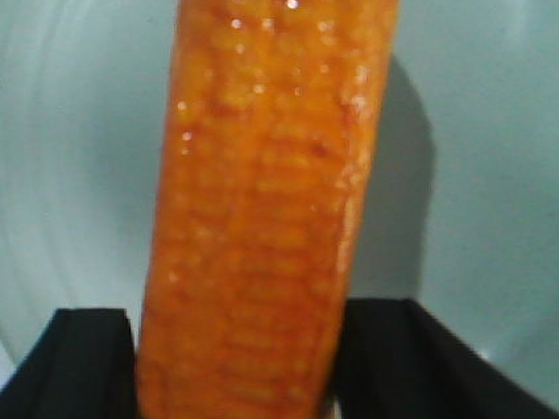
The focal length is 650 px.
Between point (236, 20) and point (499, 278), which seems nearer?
point (236, 20)

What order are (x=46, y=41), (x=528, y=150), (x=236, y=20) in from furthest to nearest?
(x=46, y=41)
(x=528, y=150)
(x=236, y=20)

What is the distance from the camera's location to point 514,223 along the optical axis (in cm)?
15.5

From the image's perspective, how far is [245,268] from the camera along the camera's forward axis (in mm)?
97

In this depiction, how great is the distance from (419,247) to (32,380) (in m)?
0.10

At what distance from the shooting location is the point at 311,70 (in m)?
0.09

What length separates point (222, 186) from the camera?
0.313 ft

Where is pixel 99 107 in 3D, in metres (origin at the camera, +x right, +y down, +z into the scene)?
(-0.051, -0.029, 0.179)

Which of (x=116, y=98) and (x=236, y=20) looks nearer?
(x=236, y=20)

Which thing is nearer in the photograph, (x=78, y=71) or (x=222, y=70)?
(x=222, y=70)

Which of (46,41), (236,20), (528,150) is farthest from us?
(46,41)

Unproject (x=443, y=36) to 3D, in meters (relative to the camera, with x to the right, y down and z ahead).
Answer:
(0.038, -0.041, 0.156)

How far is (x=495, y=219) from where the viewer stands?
0.16 meters

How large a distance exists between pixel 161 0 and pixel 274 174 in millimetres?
98

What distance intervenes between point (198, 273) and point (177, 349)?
13mm

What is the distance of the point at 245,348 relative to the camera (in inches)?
3.90

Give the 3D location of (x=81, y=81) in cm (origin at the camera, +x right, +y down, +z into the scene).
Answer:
(-5.6, -3.6, 17.9)

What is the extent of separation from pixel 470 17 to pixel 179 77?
3.40 inches

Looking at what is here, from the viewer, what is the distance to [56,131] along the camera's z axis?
18.2 centimetres

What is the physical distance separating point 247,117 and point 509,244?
8.7 centimetres

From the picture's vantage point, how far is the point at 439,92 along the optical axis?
0.16m

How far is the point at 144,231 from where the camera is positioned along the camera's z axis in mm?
180
